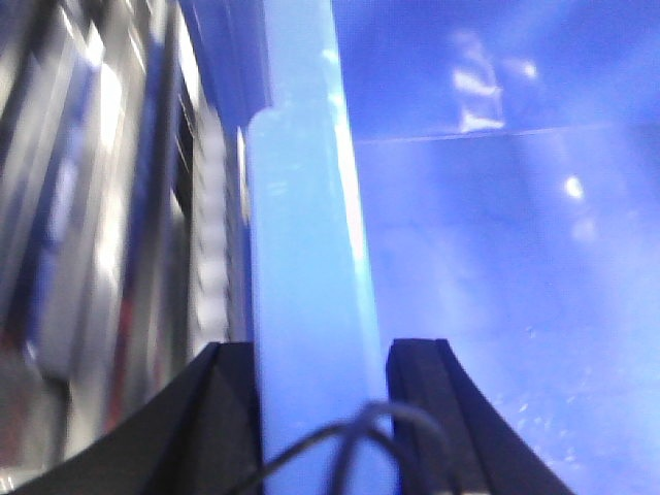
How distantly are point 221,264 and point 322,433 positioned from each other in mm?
334

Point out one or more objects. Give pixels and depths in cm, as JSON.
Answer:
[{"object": "blue bin", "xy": [464, 237], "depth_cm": 29.5}]

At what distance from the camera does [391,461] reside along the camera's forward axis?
0.274ft

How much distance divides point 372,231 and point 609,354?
0.14 meters

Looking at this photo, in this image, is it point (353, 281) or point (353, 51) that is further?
point (353, 51)

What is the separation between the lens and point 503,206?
12.03 inches

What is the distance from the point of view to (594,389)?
265 millimetres

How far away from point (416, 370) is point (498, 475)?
26 mm

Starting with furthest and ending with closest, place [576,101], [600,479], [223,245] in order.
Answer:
1. [223,245]
2. [576,101]
3. [600,479]

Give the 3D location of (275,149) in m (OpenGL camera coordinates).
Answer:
(-0.009, 0.016, -0.110)

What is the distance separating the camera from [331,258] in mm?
99

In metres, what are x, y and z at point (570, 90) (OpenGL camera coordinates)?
(0.148, 0.079, -0.300)

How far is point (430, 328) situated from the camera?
27.0cm

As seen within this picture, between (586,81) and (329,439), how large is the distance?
285 millimetres

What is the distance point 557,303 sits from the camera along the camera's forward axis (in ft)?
0.93

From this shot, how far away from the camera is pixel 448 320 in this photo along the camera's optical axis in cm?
27.3

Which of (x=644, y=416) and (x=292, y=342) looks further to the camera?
(x=644, y=416)

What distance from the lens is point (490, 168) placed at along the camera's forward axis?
315mm
